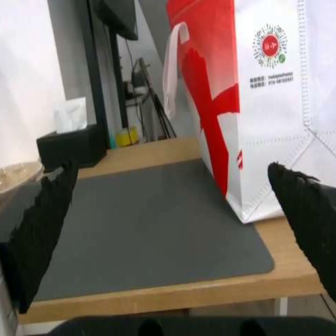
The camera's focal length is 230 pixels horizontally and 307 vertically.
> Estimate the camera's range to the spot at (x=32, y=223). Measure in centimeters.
About 8 centimeters
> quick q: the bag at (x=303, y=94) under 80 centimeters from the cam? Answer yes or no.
Yes
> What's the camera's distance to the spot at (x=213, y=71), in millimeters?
About 351 millimeters
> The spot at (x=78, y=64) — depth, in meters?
About 1.03 meters
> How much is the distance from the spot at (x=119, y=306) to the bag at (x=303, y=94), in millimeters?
About 336 millimeters
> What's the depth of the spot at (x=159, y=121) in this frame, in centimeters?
About 333 centimeters
